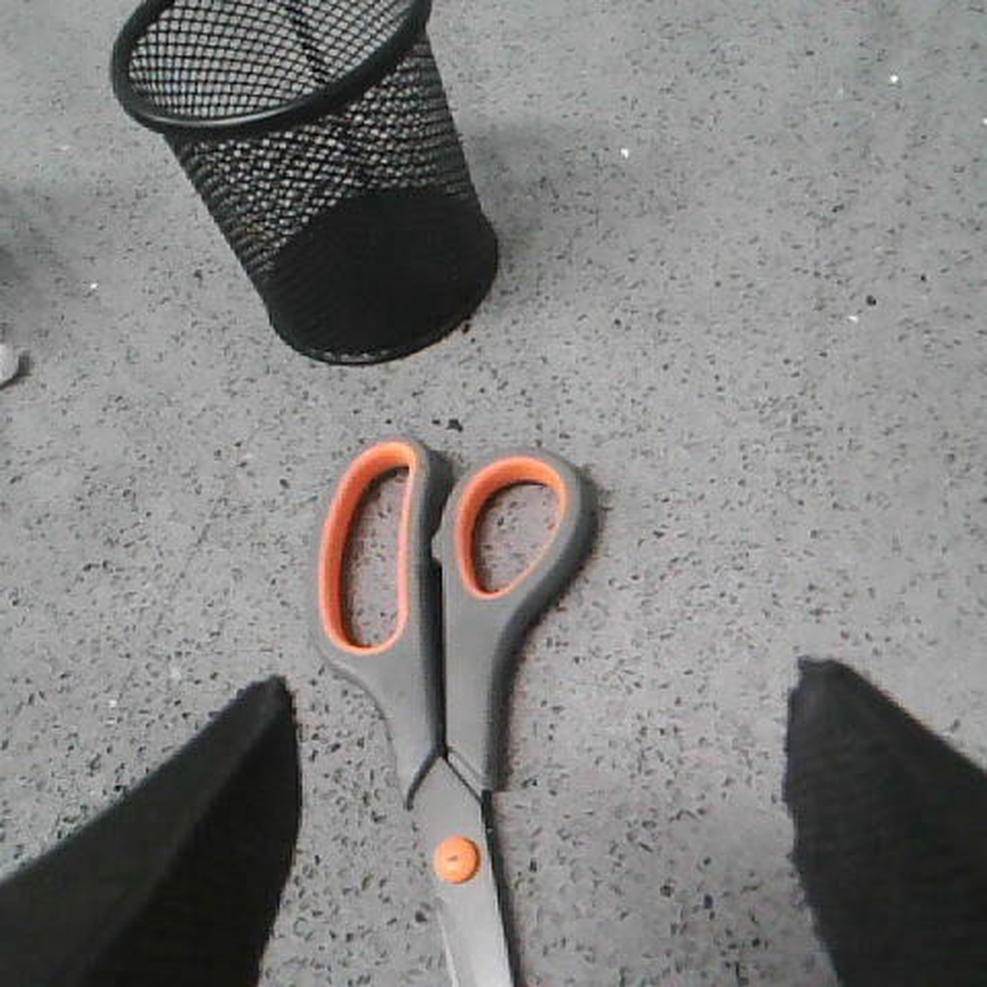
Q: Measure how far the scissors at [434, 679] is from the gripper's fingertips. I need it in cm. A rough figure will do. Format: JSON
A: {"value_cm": 14}
